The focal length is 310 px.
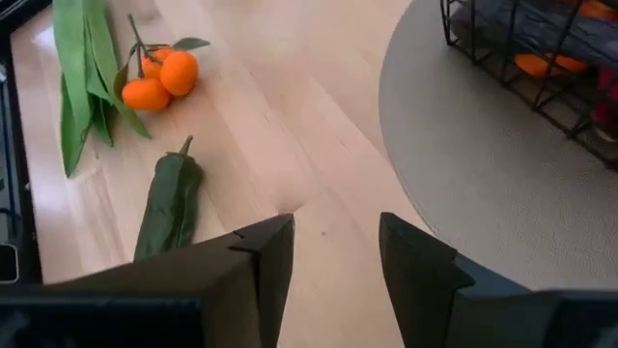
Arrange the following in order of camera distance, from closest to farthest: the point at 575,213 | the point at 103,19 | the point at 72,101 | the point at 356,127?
1. the point at 575,213
2. the point at 356,127
3. the point at 72,101
4. the point at 103,19

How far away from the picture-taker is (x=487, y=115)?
242mm

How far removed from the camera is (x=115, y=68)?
14.41 inches

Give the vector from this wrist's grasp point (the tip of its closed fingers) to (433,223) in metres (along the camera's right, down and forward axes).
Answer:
(0.078, 0.016, 0.115)

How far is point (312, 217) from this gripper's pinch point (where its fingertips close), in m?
0.145

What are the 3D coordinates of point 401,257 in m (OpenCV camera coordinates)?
(0.026, 0.023, 0.088)

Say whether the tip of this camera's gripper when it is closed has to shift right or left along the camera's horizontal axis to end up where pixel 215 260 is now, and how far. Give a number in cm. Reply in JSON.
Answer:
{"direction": "left", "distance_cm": 2.8}

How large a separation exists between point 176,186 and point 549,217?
0.916 feet

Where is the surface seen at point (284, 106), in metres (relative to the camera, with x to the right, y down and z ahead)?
(-0.023, -0.065, 0.300)

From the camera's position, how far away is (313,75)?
30.4 centimetres

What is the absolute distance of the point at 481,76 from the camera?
0.834 feet

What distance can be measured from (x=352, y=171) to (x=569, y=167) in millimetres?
148

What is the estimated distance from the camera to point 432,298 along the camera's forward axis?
0.245 feet

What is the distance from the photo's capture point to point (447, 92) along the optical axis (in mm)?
258

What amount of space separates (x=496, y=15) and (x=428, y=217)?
0.151 metres

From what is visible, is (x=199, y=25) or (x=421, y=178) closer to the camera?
(x=421, y=178)

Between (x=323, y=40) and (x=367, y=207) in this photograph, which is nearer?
(x=367, y=207)

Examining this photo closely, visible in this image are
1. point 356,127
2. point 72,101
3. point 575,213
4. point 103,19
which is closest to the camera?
point 575,213

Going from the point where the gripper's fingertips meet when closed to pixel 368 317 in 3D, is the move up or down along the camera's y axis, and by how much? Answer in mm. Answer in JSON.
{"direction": "down", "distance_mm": 79}

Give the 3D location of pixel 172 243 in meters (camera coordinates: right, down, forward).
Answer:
(-0.114, 0.056, 0.263)

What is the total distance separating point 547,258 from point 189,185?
27.3 cm

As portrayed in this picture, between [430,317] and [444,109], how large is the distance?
0.700 feet

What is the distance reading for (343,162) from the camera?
0.861 ft

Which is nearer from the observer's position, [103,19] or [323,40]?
[323,40]

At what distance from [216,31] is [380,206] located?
282mm

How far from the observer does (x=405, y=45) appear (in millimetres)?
286

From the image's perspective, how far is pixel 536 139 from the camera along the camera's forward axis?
225 millimetres
